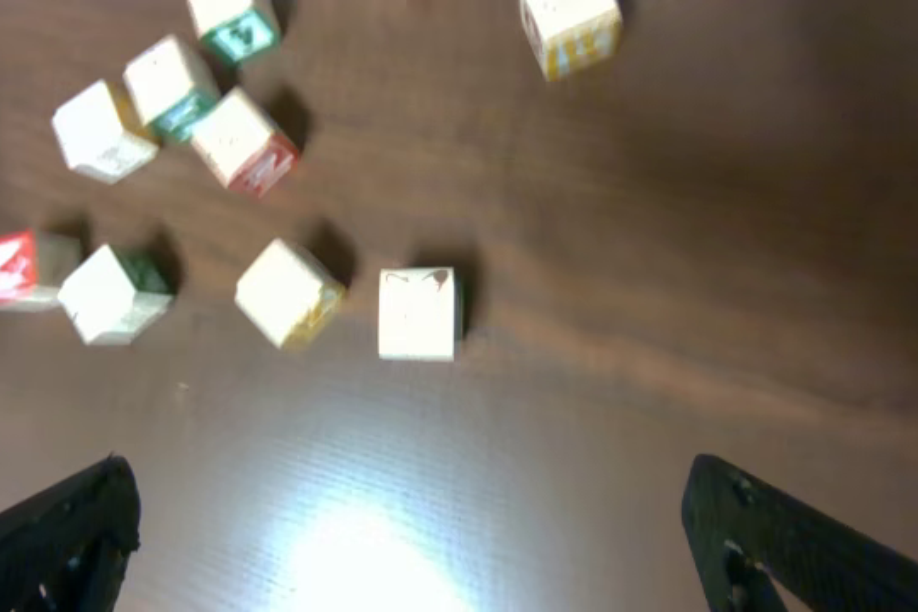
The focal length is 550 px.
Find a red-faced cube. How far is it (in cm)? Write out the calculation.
Location: (29, 260)
Edge pixels: (29, 232), (29, 310)
Apparent span = 310 - 232 = 78 px
True span ~ 3.9 cm
Depth = focal length * true span / apparent span = 550 * 3.9 / 78 = 27.5 cm
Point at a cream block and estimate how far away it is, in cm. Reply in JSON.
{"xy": [106, 141], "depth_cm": 25.7}
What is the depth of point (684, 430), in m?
0.22
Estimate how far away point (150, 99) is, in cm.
25.3
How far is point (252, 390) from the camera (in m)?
0.26
